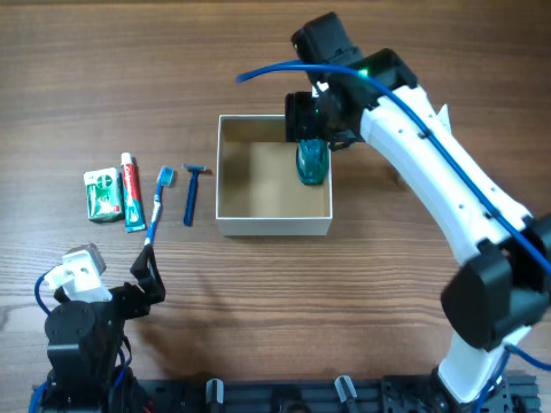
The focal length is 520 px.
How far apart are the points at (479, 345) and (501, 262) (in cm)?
10.3
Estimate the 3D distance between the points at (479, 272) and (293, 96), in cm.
38.5
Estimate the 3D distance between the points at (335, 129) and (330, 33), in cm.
12.3
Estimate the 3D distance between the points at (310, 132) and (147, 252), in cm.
28.9
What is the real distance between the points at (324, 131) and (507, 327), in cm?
33.4
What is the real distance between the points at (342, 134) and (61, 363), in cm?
44.8
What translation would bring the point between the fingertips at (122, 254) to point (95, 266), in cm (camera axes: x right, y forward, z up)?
-4.2, 0.7, -2.0
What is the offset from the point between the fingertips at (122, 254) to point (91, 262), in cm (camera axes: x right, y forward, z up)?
-4.6, -0.2, -1.2
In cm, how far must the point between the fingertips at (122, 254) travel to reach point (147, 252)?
6.0
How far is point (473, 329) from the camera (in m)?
0.49
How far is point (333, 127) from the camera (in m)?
0.66
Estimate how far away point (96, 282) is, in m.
0.72
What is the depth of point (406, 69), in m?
0.53
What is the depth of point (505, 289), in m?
0.45
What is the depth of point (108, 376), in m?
0.65
